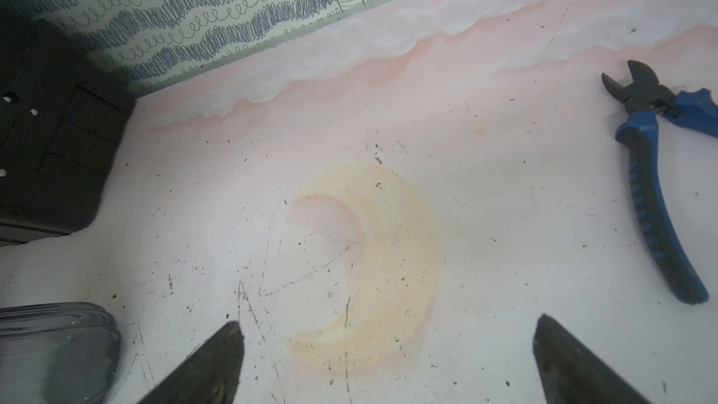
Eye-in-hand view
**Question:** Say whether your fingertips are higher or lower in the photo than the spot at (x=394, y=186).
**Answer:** Lower.

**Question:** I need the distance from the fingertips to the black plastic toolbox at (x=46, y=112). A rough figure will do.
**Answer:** 43 centimetres.

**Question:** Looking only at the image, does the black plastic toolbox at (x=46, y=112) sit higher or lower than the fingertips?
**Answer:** Higher.

